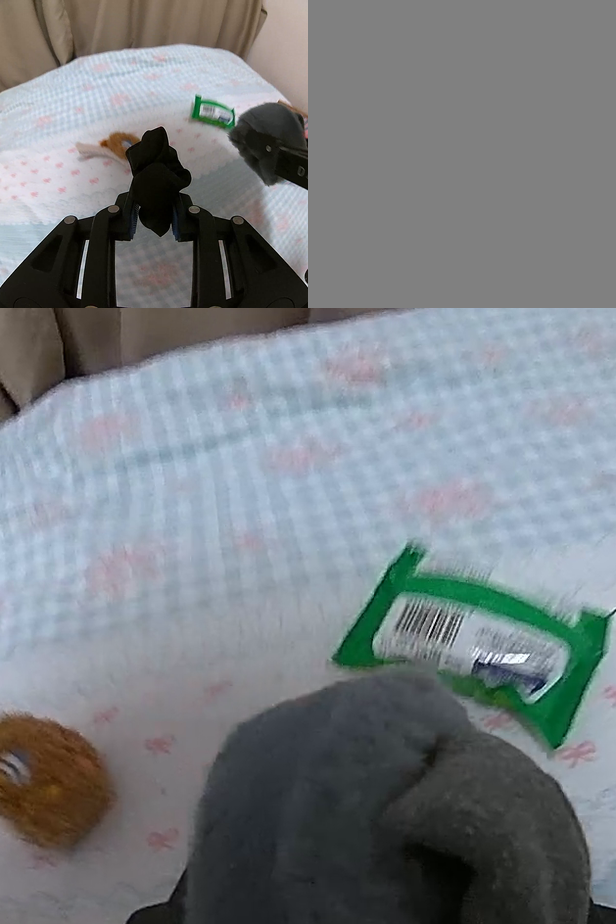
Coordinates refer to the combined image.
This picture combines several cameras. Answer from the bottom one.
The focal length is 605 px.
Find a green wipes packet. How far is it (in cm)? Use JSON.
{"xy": [473, 645], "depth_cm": 22.5}
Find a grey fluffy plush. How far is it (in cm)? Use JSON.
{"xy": [385, 914], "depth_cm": 7.2}
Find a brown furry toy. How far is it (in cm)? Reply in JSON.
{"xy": [42, 782], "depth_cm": 21.0}
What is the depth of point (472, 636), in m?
0.226
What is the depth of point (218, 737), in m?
0.256
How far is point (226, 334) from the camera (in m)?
0.555
